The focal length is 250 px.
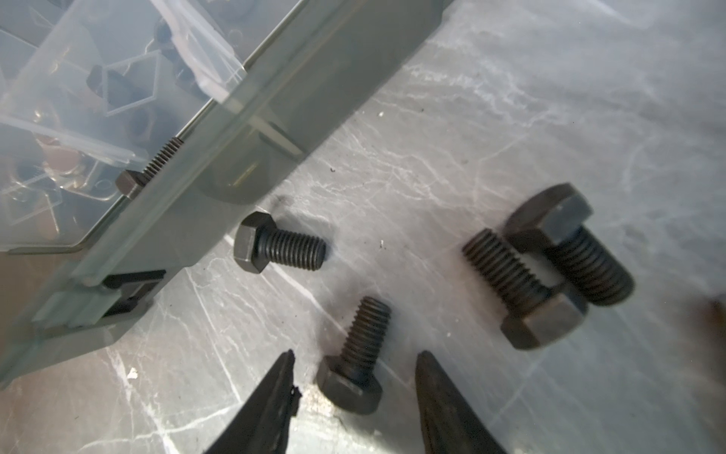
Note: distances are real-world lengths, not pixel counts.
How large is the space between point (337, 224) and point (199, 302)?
83mm

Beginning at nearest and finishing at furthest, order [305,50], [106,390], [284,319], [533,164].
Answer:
[305,50] → [533,164] → [284,319] → [106,390]

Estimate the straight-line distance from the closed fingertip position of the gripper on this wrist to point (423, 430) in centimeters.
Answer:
3.0

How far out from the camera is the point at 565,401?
8.4 centimetres

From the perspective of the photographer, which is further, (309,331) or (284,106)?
(309,331)

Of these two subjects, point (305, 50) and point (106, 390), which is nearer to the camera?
point (305, 50)

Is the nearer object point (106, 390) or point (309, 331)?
point (309, 331)

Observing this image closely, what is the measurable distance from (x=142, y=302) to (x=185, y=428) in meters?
0.063

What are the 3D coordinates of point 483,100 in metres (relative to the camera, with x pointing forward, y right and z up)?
(0.100, 0.051, 0.044)

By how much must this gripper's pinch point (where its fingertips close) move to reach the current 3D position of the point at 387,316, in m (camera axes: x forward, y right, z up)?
(0.001, 0.013, 0.017)

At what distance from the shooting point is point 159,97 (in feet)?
0.381

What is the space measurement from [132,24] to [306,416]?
0.519 ft

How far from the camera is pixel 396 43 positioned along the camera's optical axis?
9.4 centimetres

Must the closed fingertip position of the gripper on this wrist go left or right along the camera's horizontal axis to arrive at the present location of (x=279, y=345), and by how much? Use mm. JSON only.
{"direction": "left", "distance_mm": 33}

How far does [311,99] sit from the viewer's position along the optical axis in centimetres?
8.7

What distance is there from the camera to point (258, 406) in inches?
2.66

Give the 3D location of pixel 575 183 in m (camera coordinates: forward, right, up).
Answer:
(0.089, 0.077, 0.012)

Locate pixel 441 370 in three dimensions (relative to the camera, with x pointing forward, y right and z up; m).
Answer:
(0.081, 0.027, -0.045)

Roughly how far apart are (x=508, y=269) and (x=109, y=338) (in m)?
0.185

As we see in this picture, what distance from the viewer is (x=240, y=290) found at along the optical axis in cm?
12.4

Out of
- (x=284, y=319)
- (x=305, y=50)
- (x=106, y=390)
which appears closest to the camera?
(x=305, y=50)

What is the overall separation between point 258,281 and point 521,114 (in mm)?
129

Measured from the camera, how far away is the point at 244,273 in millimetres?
124

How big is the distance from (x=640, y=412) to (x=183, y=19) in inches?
7.25

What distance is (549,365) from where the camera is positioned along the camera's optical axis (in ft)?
0.283

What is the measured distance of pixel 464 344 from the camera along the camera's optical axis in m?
0.094

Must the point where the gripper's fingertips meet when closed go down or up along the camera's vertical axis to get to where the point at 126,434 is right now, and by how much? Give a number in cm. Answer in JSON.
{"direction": "down", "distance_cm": 5.8}
